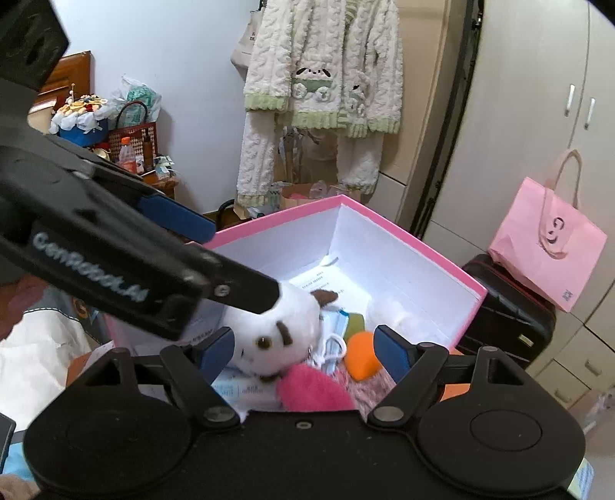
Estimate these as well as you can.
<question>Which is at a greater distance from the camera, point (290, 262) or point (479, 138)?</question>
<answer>Point (479, 138), it's more distant.</answer>
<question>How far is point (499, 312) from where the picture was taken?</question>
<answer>About 64.1 centimetres.</answer>
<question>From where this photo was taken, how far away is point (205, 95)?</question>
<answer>The depth is 113.0 centimetres.</answer>
